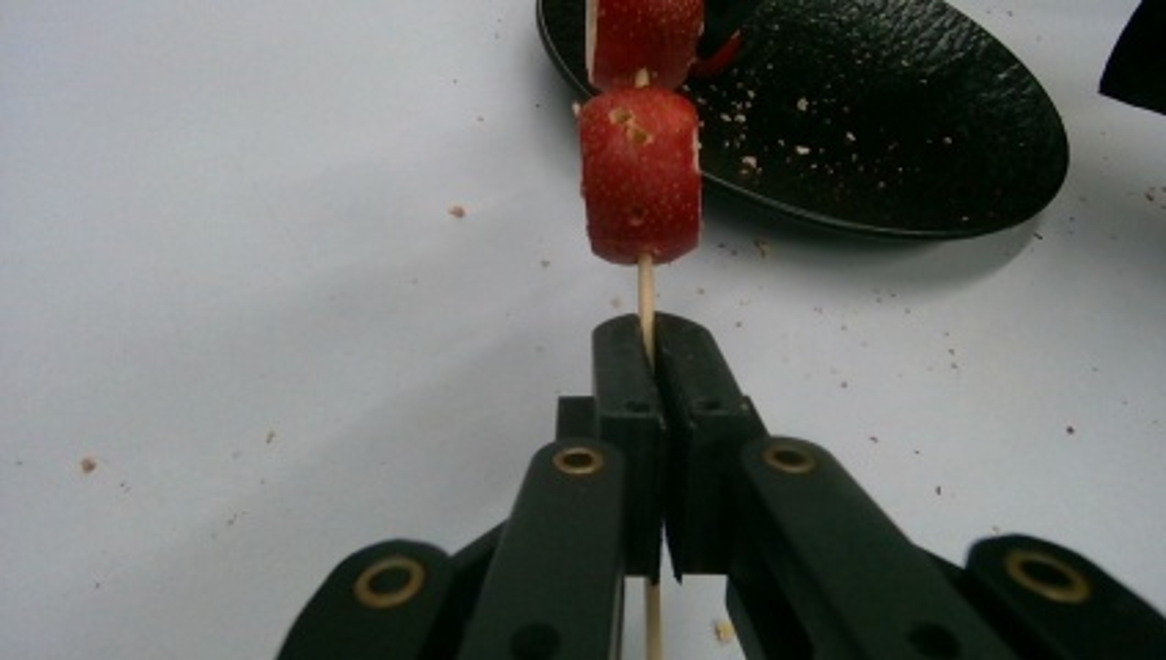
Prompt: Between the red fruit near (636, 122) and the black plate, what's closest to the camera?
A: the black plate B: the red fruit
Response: B

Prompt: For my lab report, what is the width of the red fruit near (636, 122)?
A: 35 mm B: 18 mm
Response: B

